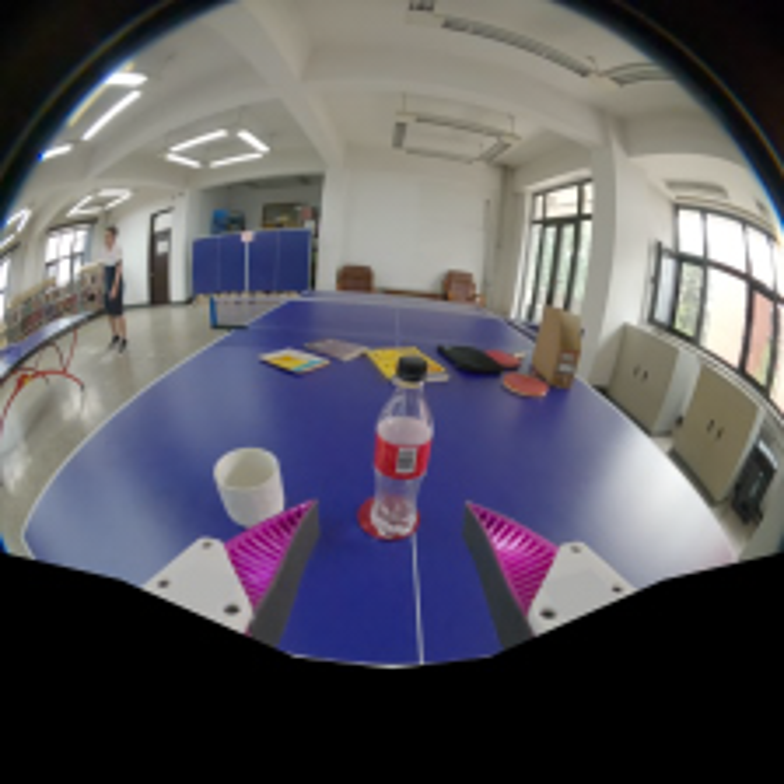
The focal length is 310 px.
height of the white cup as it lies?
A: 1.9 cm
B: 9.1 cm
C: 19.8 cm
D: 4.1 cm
B
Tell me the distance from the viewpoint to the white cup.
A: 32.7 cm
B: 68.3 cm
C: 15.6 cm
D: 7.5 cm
A
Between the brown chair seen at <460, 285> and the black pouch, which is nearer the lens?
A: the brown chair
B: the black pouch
B
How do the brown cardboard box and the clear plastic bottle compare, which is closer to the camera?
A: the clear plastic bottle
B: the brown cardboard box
A
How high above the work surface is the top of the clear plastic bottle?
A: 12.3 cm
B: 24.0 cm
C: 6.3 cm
B
